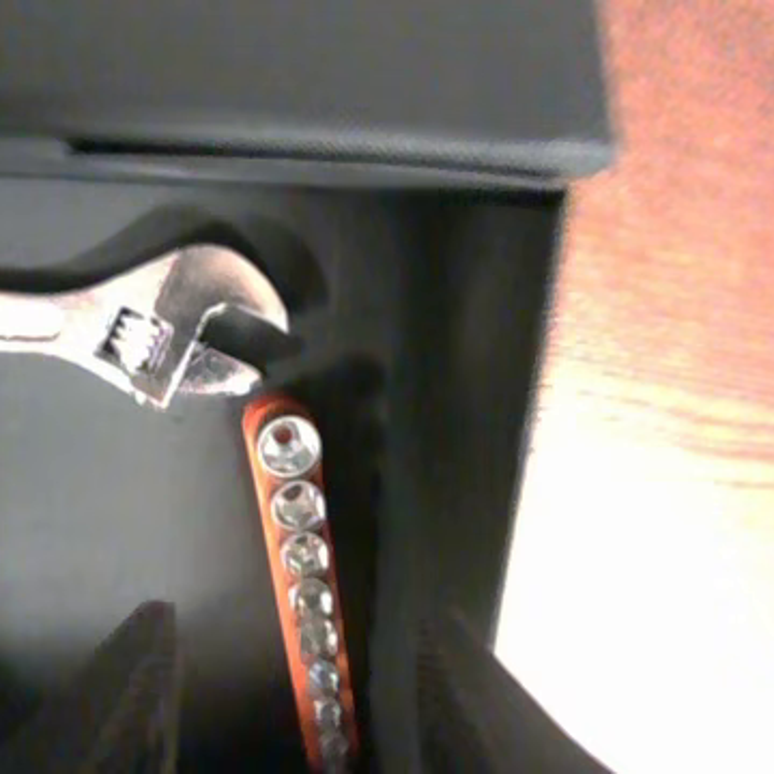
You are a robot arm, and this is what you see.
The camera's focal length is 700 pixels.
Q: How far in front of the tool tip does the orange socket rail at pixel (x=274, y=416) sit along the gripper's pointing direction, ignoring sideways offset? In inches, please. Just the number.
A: 3.5
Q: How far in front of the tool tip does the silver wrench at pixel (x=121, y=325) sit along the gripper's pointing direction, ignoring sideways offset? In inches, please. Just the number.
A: 3.5
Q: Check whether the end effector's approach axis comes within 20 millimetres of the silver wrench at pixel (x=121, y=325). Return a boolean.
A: False
